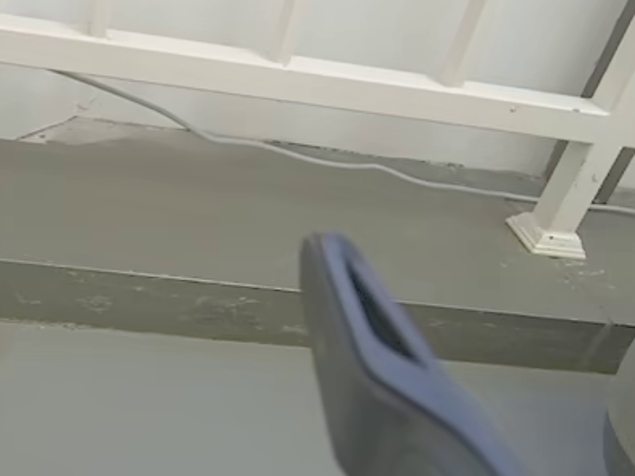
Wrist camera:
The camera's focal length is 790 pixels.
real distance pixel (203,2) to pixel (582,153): 486 mm
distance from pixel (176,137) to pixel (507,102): 398 mm
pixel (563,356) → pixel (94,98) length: 630 mm
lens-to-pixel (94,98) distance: 986 mm
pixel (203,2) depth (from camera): 1012 mm
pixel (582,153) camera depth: 987 mm
